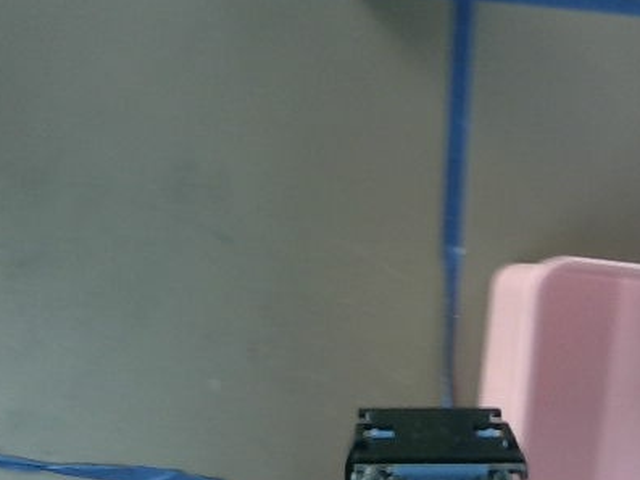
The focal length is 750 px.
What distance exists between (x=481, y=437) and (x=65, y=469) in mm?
263

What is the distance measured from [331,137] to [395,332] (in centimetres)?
9.7

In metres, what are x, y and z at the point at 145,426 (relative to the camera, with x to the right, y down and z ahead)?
(-0.083, 0.089, 0.361)

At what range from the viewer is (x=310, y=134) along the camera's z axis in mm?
352

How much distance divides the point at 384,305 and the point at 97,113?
159 mm

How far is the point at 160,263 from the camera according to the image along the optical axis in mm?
357

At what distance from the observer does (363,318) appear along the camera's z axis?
35.5 centimetres

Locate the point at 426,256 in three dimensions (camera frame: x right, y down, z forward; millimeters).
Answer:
(51, 8, 353)

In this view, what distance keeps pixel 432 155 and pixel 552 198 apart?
61 millimetres

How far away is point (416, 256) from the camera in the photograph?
35.3 cm

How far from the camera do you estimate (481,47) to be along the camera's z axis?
0.348 metres

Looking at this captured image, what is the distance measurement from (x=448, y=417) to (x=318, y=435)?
0.194 meters

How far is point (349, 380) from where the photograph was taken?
357mm

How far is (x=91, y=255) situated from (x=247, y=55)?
118 mm

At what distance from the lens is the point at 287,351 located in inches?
14.06

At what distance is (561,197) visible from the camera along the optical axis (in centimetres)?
35.0

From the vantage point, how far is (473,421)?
17.2 centimetres

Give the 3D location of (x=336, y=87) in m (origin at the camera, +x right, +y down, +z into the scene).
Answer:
(0.008, -0.071, 0.350)
